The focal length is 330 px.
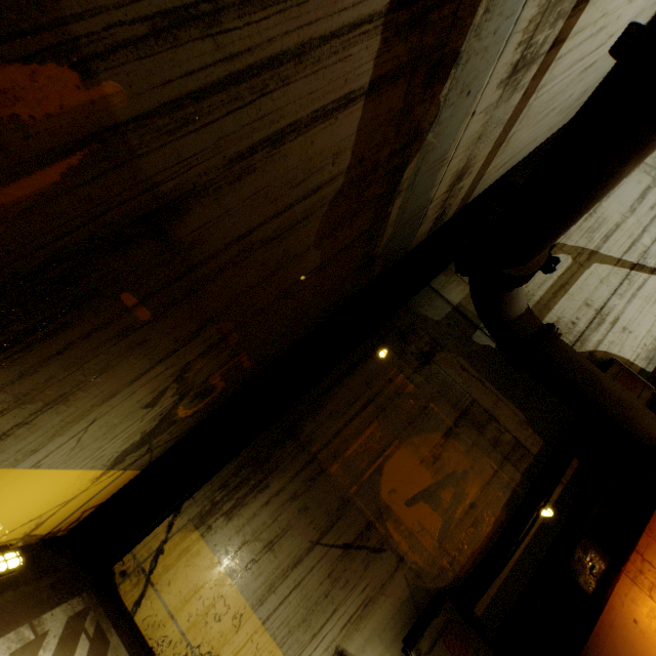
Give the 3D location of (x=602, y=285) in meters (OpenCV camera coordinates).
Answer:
(4.06, -0.63, 4.86)

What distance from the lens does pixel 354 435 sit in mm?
3754

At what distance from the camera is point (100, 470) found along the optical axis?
2613mm

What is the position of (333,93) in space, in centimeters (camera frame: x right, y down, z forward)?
(3, -109, 152)

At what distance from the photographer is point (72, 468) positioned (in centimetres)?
227

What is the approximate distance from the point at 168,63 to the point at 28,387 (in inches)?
57.7

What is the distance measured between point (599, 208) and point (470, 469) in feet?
16.4

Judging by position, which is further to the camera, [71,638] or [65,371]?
[71,638]

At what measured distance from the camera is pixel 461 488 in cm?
361

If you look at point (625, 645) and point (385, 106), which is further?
point (625, 645)

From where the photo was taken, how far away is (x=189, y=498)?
11.1 feet

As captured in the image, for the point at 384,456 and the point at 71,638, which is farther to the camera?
the point at 384,456

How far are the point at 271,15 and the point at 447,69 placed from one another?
1457 mm

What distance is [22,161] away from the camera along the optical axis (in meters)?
0.90

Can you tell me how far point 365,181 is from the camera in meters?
2.32

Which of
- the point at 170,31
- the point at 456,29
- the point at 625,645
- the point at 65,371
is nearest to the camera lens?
the point at 170,31

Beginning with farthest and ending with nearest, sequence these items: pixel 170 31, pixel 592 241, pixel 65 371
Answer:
pixel 592 241, pixel 65 371, pixel 170 31

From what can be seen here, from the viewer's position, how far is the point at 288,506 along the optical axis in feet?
11.2

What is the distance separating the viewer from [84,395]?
1799 mm

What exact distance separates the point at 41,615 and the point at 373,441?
2.98 meters

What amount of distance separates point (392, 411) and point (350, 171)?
2.75 m

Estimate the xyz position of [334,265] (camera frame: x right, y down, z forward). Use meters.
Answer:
(0.06, -0.57, 3.03)

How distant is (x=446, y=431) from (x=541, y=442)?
3.75ft
